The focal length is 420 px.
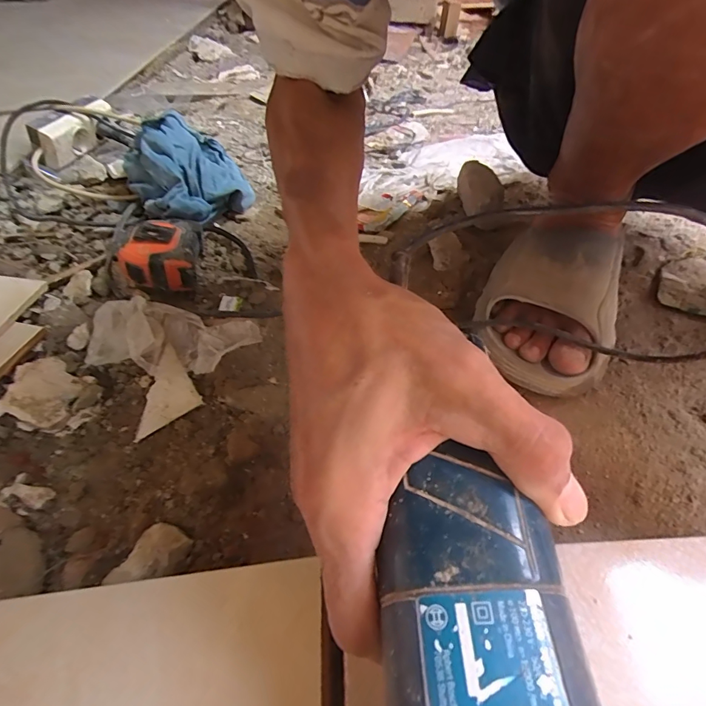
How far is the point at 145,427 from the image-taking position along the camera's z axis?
341 mm

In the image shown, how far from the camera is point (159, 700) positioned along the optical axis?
0.195m

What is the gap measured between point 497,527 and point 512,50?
0.405 metres

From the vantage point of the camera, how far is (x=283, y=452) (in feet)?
1.099

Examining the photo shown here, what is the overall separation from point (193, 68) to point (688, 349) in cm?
129.4

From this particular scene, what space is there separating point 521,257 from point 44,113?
0.730 metres

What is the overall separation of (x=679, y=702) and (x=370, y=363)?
187 millimetres

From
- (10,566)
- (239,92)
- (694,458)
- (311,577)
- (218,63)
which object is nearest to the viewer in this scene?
(311,577)

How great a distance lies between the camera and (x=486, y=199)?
53.9 cm

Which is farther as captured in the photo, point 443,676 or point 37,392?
point 37,392

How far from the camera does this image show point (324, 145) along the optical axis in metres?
0.272

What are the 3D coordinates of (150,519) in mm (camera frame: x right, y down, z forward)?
(-145, 119, 298)

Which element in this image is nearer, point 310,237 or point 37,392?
point 310,237

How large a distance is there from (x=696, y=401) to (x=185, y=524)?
42.2 cm

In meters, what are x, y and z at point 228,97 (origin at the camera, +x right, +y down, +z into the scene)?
(-0.280, -0.577, 0.944)

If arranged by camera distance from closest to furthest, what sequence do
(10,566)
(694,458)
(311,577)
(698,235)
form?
1. (311,577)
2. (10,566)
3. (694,458)
4. (698,235)

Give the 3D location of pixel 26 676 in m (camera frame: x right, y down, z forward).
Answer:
(-0.172, 0.171, 0.221)

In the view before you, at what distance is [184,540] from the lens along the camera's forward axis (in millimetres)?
290

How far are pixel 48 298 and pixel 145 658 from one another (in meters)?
0.387

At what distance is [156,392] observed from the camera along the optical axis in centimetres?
35.8

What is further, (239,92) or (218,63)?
(218,63)

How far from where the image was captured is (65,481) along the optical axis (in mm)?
327

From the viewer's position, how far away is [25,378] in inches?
14.00
